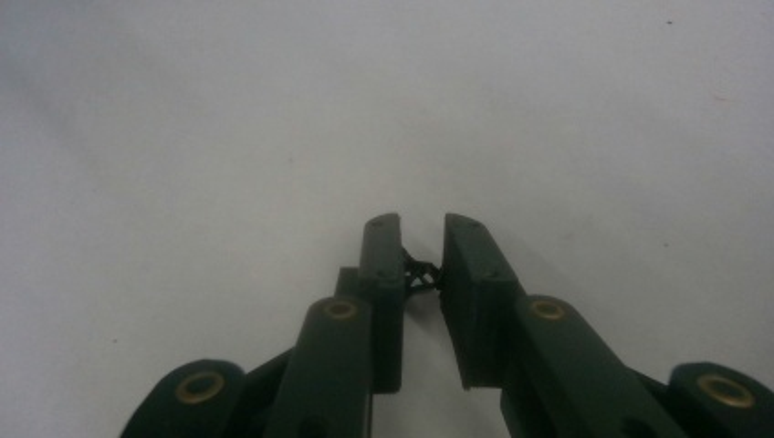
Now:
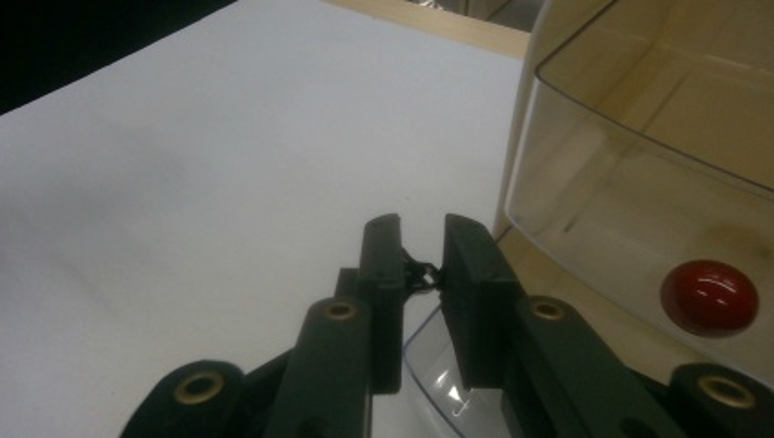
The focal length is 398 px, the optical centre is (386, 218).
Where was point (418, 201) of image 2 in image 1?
[691, 34]
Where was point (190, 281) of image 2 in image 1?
[247, 139]
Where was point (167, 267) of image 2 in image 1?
[200, 104]
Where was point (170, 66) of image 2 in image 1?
out of view
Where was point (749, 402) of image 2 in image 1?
on the gripper
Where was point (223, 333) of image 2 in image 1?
[319, 251]
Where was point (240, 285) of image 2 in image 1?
[345, 158]
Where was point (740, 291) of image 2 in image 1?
moved
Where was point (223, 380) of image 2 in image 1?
on the gripper
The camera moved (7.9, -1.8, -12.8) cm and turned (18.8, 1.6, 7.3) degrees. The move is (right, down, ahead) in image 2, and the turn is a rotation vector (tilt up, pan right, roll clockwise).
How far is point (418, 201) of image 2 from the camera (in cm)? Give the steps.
Same point in image 1: (691, 34)
Lens distortion: small
Without the rotation = (691, 34) rotated by (-18.8, -1.6, -7.3) degrees = (630, 147)
Shift in x = 630 - 418 = 212 px
Pixels from centre = 630 - 386 = 244 px
Depth = (focal length · move right - pixels from centre · move ahead) / shift = (398 · 7.9 - 244 · (-12.8)) / 212 = (3144.2 - (-3123.2)) / 212 = 6267.4 / 212 = 29.6 cm
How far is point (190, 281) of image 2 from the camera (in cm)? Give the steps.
Same point in image 1: (247, 139)
Lens distortion: small
Without the rotation = (247, 139) rotated by (-18.8, -1.6, -7.3) degrees = (234, 290)
Shift in x = 234 - 190 = 44 px
Pixels from centre = 234 - 386 = -152 px
Depth = (focal length · move right - pixels from centre · move ahead) / shift = (398 · 7.9 - (-152) · (-12.8)) / 44 = (3144.2 - 1945.6) / 44 = 1198.6 / 44 = 27.2 cm
